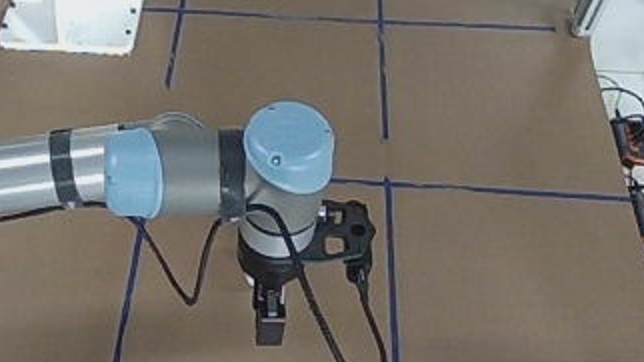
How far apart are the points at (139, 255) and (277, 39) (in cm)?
54.4
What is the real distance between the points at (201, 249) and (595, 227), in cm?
63.5
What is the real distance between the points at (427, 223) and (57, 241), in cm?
59.3
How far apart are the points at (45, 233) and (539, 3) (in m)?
1.073
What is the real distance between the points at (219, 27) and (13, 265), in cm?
62.1
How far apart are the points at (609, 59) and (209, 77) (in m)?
0.853
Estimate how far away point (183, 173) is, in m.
0.612
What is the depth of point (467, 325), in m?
1.093
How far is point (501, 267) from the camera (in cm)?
114.9
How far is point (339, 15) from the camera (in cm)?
148.4
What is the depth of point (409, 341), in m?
1.078
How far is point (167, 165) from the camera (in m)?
0.610
